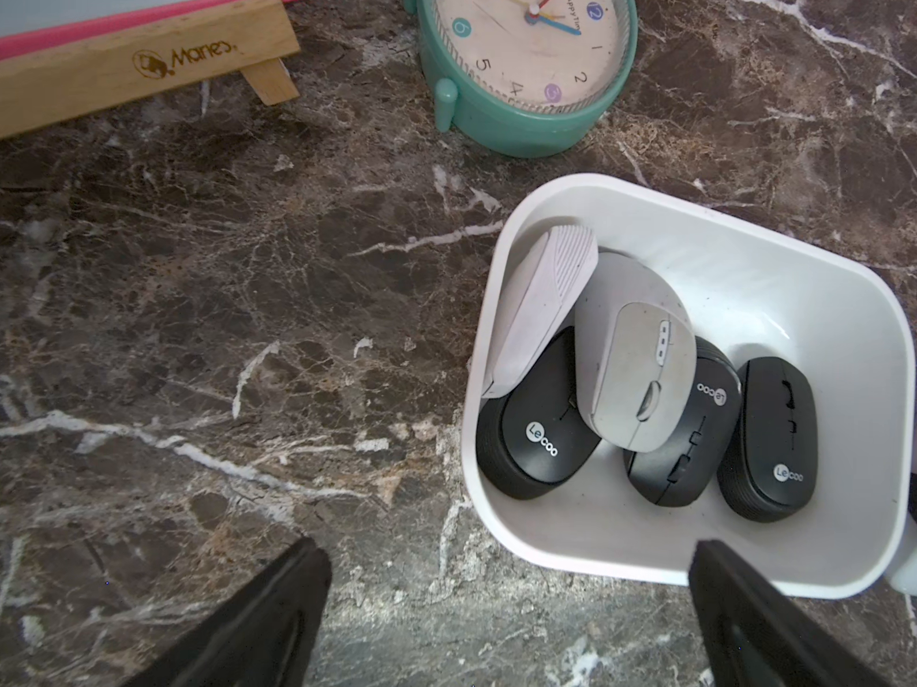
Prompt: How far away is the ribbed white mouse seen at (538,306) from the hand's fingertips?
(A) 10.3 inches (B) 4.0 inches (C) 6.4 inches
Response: B

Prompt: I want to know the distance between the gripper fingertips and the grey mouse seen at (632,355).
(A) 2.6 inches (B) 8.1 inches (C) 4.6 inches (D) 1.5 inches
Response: C

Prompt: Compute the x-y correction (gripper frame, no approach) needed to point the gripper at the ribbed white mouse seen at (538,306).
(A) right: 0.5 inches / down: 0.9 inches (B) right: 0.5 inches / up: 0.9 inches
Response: B

